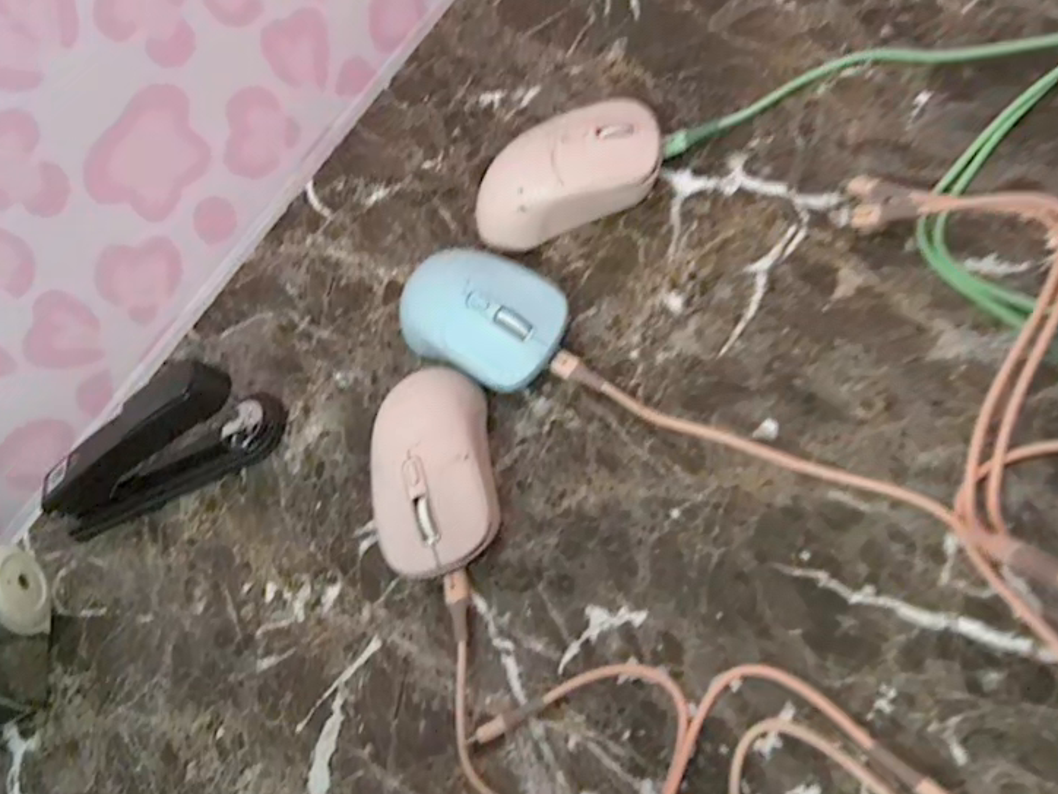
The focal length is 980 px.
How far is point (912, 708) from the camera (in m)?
0.349
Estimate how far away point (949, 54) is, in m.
0.468
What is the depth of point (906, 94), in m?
0.473
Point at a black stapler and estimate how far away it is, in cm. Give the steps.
Location: (116, 478)
Edge pixels: (44, 491), (253, 393)
Span in the image = √((253 - 44)² + (491 - 393)²) = 231 px
True span ≈ 13.1 cm
Depth = focal length × true span / span in the image = 980 × 13.1 / 231 = 55.6 cm
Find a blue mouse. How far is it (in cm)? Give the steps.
Location: (487, 319)
Edge pixels: (456, 368), (509, 262)
Span in the image = √((509 - 456)² + (368 - 262)²) = 119 px
True span ≈ 5.7 cm
Depth = focal length × true span / span in the image = 980 × 5.7 / 119 = 46.9 cm
